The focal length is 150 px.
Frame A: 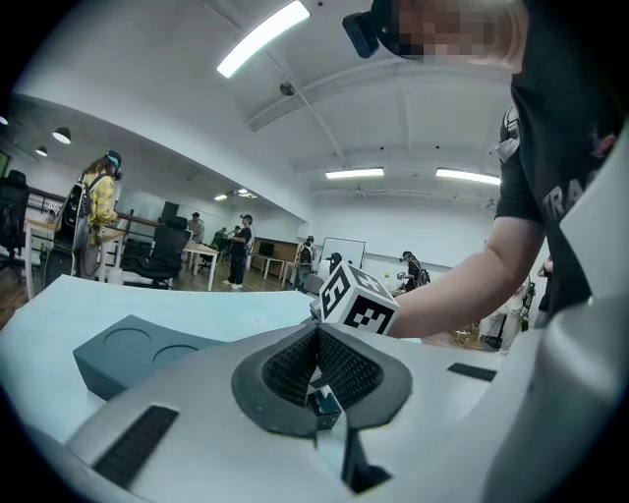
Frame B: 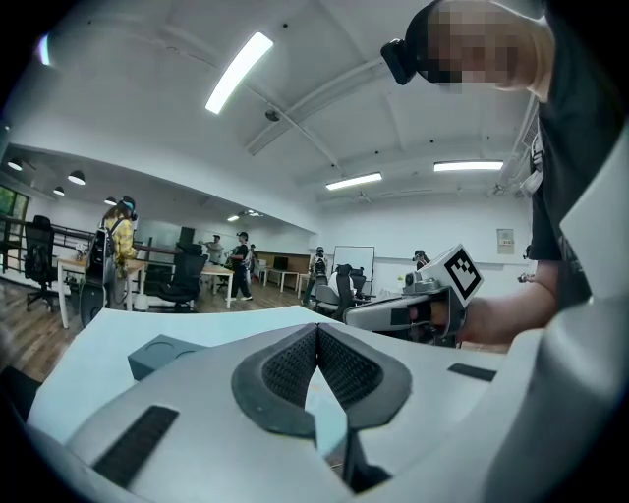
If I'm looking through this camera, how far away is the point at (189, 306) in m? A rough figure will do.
1.9
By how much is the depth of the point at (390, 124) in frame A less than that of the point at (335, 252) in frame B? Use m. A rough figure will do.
2.4
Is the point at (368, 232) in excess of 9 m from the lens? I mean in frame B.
No
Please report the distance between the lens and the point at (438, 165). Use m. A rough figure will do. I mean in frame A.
2.1
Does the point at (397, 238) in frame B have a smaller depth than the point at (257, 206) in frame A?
Yes
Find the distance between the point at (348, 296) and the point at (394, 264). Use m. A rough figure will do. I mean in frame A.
3.9
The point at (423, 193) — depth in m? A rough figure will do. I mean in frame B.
3.1
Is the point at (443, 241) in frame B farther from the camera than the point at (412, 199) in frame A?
No
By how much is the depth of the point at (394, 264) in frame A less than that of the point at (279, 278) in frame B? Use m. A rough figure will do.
2.1
